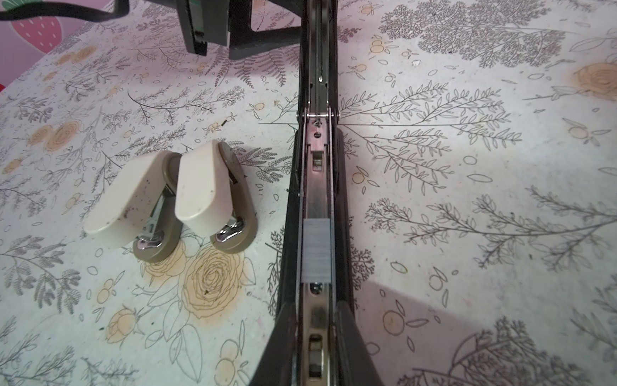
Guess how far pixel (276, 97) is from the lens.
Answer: 7.8 inches.
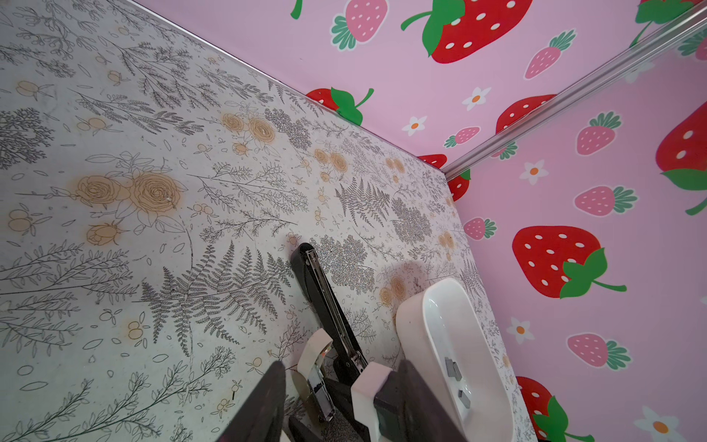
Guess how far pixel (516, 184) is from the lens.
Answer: 27.6 inches.
